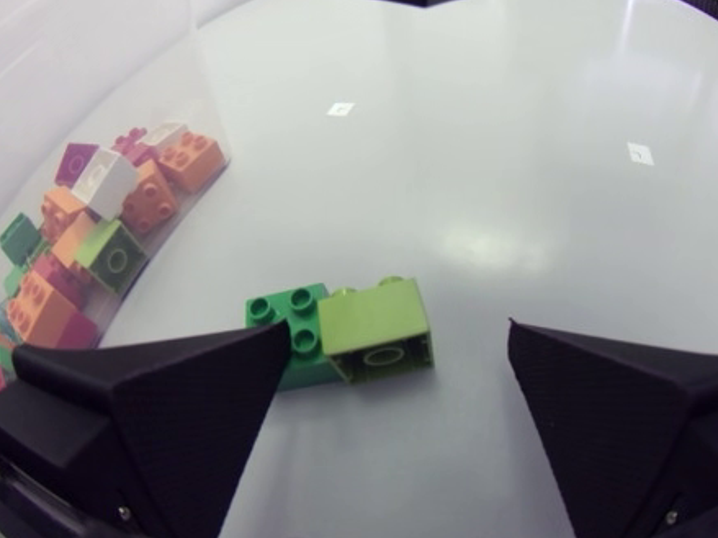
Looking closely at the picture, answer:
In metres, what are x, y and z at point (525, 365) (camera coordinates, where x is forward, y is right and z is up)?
(0.092, 0.045, -0.027)

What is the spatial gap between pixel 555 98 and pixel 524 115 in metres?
0.035

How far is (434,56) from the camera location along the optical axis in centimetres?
26.3

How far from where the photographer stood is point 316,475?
0.372 feet

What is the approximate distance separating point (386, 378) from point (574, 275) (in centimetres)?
8.6

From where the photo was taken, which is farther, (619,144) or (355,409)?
(619,144)

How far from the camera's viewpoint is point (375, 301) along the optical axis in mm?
107

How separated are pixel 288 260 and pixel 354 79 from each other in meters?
0.171

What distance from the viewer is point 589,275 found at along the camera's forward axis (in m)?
0.131

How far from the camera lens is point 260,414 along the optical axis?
87 millimetres

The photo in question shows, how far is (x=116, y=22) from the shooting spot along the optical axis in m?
0.110

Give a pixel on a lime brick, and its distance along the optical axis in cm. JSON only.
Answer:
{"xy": [380, 332], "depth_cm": 10.1}

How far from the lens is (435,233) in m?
0.160

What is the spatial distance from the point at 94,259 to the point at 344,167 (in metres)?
0.142

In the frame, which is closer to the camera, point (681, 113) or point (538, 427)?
point (538, 427)

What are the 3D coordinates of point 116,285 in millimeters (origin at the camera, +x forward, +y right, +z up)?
(165, -128, -11)

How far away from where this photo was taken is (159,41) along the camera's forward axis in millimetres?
137

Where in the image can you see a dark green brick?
[291,322]

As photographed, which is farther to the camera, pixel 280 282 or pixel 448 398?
pixel 280 282
